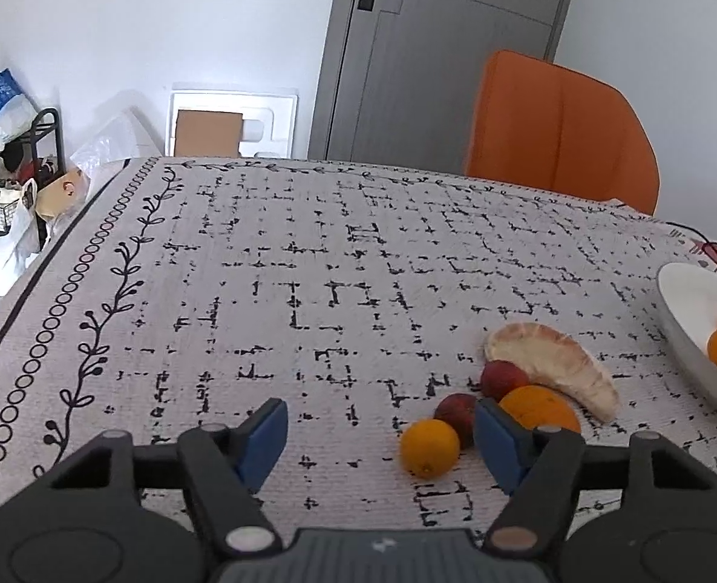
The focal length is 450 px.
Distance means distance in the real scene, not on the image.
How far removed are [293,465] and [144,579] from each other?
0.435 ft

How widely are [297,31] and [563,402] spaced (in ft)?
5.109

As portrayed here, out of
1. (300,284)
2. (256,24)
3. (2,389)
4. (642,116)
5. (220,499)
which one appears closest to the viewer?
(220,499)

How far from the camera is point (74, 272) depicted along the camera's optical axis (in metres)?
0.247

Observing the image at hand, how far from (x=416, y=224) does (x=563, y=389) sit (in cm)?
18.6

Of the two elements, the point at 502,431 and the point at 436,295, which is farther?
the point at 436,295

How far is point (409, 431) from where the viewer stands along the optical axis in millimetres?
181

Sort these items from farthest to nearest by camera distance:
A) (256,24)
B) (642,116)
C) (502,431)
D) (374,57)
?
(374,57) → (256,24) → (642,116) → (502,431)

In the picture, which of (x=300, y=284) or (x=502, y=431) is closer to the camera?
(x=502, y=431)

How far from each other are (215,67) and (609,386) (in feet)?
5.224

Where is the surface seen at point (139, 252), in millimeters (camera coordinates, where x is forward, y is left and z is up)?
(276, 147, 26)

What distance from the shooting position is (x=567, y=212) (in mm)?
468

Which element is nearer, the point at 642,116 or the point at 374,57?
the point at 642,116

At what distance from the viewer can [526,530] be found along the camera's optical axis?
0.195 ft

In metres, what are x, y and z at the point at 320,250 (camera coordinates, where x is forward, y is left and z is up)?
(0.311, 0.026, 0.028)

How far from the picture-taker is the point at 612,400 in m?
0.220

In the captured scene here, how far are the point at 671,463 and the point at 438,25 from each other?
168.7 centimetres

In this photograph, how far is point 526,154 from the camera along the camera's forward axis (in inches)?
28.15

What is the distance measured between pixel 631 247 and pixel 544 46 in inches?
58.61

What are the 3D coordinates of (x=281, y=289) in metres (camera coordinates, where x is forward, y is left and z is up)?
(0.266, 0.046, 0.001)

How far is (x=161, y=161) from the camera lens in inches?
16.00

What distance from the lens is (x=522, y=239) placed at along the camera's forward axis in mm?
380

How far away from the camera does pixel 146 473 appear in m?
0.084
